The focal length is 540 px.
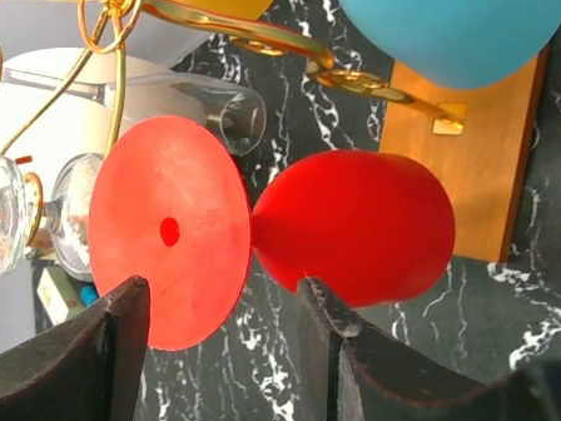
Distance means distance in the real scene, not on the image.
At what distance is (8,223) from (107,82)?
29.7 centimetres

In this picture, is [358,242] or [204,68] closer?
[358,242]

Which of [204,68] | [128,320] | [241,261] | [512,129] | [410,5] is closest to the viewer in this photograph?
[128,320]

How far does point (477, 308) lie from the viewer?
1.431 feet

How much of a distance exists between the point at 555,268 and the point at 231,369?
364 millimetres

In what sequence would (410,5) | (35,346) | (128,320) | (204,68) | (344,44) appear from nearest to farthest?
1. (35,346)
2. (128,320)
3. (410,5)
4. (344,44)
5. (204,68)

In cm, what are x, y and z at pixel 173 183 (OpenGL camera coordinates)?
(-3.5, 0.9, -17.5)

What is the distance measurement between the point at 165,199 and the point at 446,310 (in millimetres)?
338

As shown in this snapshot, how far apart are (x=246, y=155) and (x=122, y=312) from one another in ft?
1.699

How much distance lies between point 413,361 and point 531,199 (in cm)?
37.2

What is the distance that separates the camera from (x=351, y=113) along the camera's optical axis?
53.5 centimetres

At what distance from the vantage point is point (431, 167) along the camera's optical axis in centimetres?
45.2

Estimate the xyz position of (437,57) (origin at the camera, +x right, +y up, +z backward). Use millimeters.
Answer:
(67, 65, -237)

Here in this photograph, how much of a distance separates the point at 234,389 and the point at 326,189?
44.1 cm

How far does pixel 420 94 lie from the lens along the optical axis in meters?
0.456

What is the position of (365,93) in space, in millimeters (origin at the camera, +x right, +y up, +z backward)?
(58, 81, -383)

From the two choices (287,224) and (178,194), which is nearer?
(178,194)

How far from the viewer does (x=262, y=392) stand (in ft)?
1.918

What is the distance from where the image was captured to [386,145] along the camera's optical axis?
1.583ft

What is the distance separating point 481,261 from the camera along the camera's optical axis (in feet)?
1.436

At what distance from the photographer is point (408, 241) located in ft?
0.813

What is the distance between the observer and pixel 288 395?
1.834ft

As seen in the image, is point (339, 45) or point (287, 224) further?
point (339, 45)
